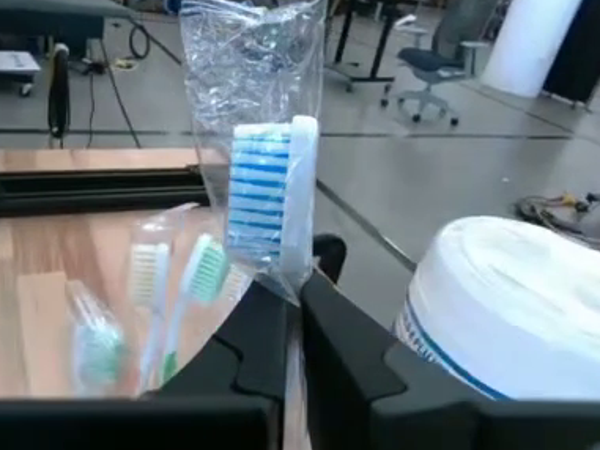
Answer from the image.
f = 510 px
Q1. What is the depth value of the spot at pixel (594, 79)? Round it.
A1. approx. 19 feet

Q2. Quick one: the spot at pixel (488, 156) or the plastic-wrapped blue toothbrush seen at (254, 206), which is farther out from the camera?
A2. the spot at pixel (488, 156)

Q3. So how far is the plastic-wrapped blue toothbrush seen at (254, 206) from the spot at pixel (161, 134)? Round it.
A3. approx. 10 feet

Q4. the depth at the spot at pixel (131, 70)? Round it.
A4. approx. 13 feet

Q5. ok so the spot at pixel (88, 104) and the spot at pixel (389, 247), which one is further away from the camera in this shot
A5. the spot at pixel (88, 104)

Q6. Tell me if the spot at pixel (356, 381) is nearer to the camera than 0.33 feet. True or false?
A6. true

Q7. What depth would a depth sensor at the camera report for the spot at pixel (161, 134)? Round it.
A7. approx. 10 feet

